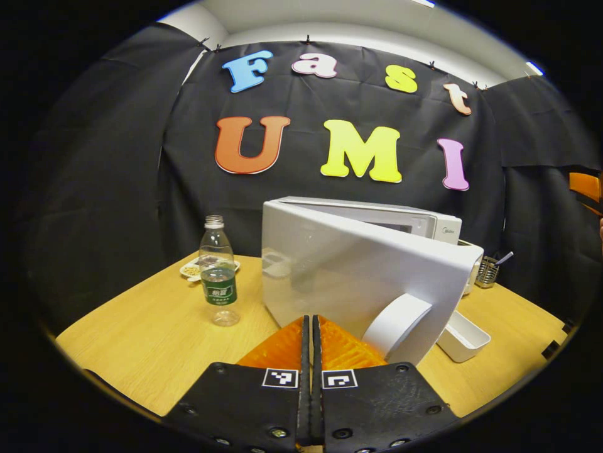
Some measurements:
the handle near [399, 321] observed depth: 9.7 centimetres
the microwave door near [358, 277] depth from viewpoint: 15.0 centimetres
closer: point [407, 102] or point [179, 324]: point [179, 324]
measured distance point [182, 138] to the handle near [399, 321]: 92.7 centimetres
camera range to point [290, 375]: 6.5 centimetres
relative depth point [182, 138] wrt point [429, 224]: 32.6 centimetres
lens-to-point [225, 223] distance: 73.4 centimetres
